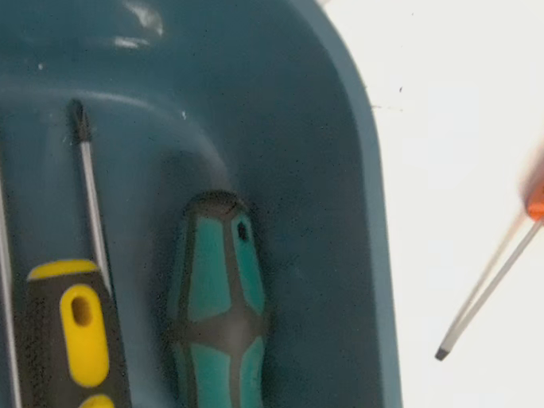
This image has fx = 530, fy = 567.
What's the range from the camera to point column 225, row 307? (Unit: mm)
around 146 millimetres
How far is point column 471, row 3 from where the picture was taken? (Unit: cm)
around 25.3 centimetres
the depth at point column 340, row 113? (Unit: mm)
around 132 millimetres
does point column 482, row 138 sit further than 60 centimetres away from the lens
no
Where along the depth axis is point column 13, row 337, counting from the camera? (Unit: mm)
around 141 millimetres
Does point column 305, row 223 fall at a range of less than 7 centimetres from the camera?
no
